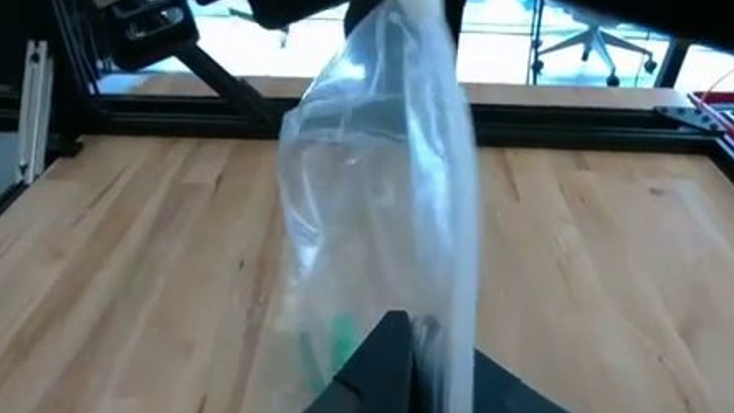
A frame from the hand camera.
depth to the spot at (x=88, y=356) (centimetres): 35.9
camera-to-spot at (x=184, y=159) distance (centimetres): 58.2
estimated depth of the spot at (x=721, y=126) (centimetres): 62.0
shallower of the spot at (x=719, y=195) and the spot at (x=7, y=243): spot at (x=7, y=243)
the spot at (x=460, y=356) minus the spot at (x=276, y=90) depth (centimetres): -63.2
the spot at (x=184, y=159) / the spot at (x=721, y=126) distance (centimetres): 60.9
